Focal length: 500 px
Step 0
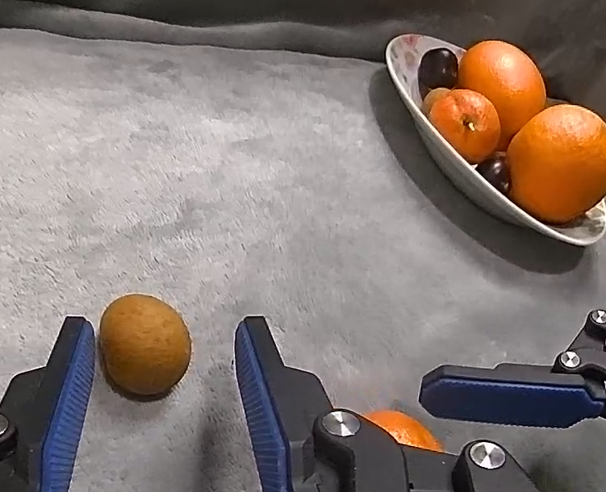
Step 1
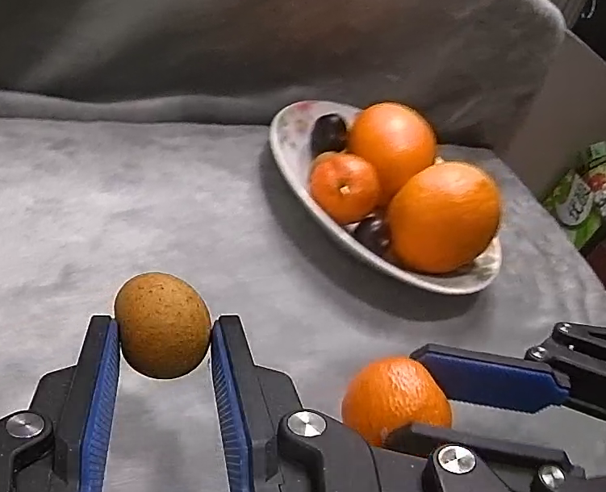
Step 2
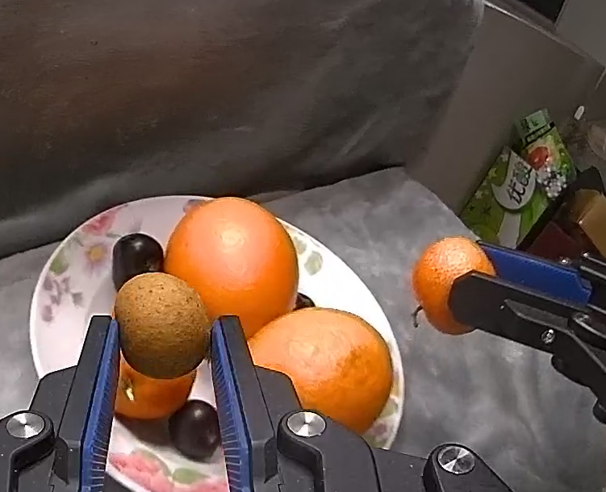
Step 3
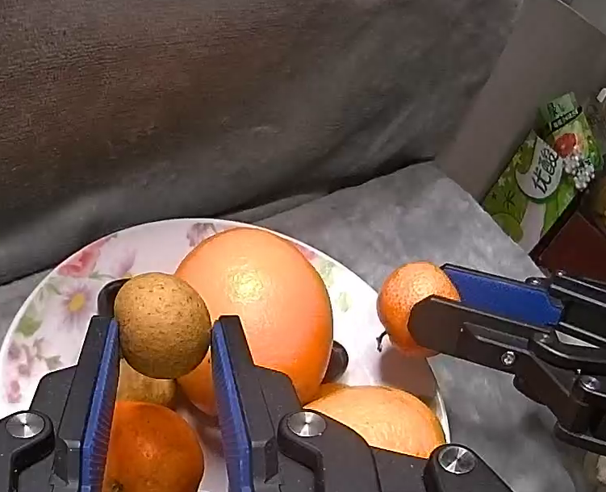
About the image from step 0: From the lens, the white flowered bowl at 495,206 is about 241 mm away.
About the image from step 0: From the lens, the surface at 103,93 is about 195 mm away.
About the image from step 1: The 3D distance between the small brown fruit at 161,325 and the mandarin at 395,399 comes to 72 mm.
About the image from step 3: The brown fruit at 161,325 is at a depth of 113 mm.
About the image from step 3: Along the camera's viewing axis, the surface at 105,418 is 86 mm out.
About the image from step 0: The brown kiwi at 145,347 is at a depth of 119 mm.
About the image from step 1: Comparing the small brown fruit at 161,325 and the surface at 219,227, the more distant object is the surface at 219,227.
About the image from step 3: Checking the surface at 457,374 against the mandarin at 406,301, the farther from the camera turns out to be the surface at 457,374.
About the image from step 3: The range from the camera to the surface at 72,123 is 161 mm.
